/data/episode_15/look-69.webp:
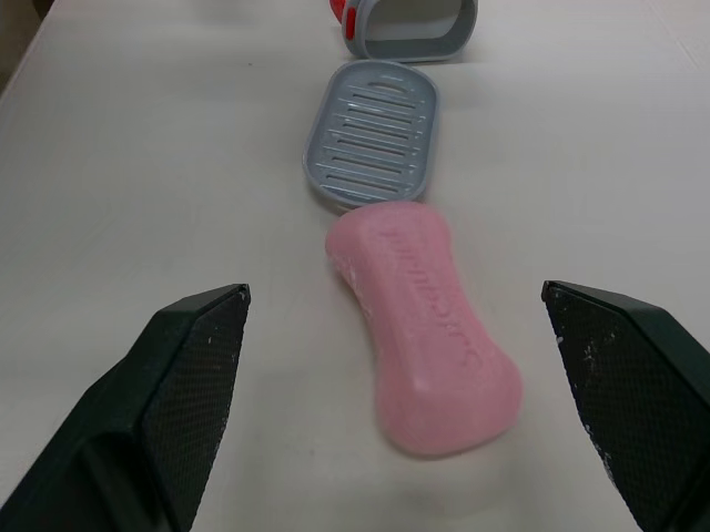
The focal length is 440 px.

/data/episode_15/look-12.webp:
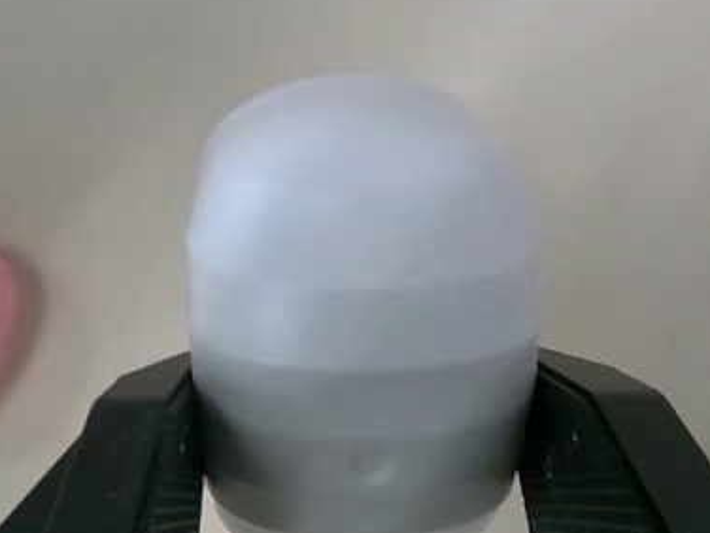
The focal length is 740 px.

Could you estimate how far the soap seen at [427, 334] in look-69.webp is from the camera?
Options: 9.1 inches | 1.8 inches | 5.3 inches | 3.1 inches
5.3 inches
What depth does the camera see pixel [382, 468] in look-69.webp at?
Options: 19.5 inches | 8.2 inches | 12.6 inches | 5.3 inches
5.3 inches
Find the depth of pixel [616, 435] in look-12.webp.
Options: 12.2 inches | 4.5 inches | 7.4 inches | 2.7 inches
2.7 inches
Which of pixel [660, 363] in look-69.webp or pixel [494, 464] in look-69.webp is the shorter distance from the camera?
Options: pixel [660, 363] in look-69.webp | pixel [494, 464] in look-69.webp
pixel [660, 363] in look-69.webp
